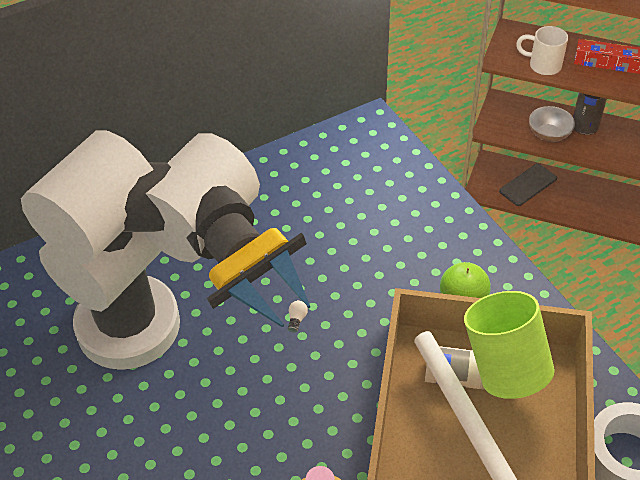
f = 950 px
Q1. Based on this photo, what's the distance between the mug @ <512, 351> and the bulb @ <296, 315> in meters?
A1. 0.27 m

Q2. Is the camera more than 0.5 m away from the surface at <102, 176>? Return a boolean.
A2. true

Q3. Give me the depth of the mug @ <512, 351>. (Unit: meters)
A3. 1.13 m

